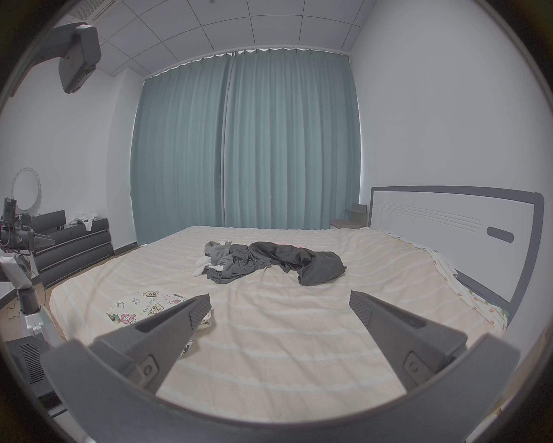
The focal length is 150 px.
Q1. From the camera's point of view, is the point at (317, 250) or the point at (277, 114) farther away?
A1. the point at (277, 114)

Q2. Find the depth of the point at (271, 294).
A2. approx. 505 mm

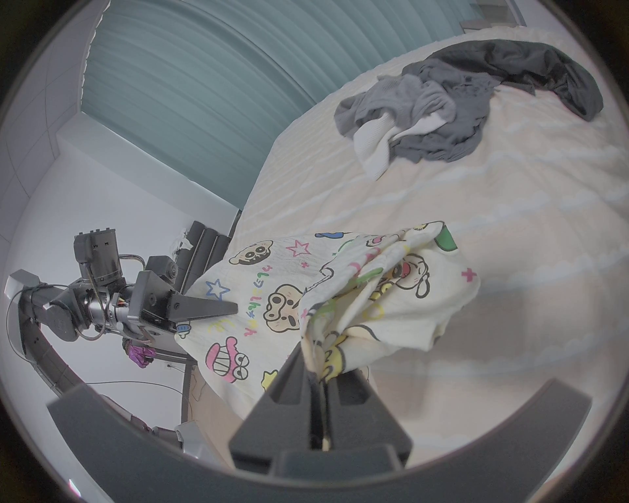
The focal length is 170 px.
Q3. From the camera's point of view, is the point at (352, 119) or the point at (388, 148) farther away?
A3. the point at (352, 119)

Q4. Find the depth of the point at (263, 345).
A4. approx. 145 mm

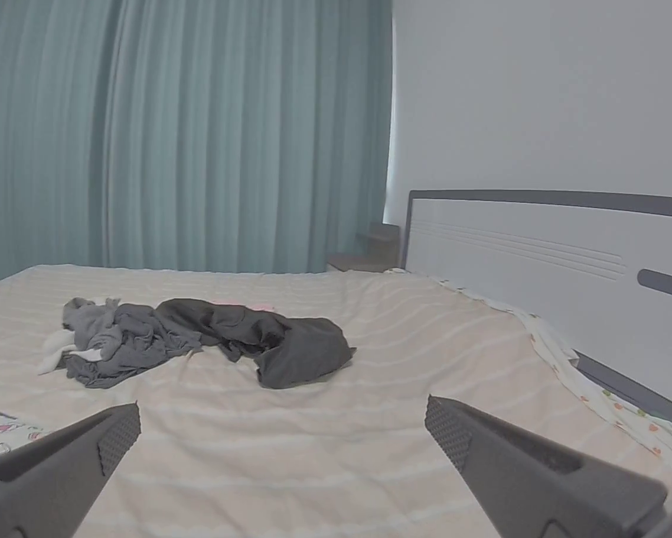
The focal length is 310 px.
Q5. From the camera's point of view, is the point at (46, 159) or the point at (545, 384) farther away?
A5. the point at (46, 159)

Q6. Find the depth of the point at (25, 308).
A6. approx. 652 mm

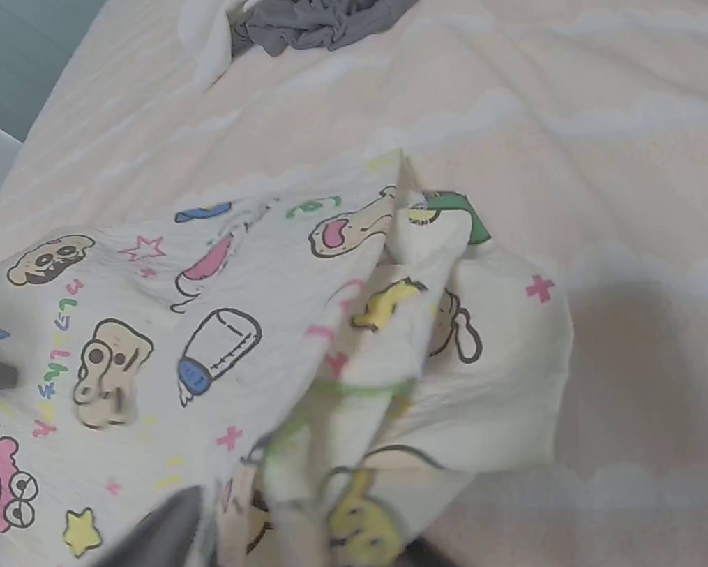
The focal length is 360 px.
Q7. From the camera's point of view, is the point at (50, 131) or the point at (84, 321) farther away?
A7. the point at (50, 131)

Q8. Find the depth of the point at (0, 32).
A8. approx. 934 mm

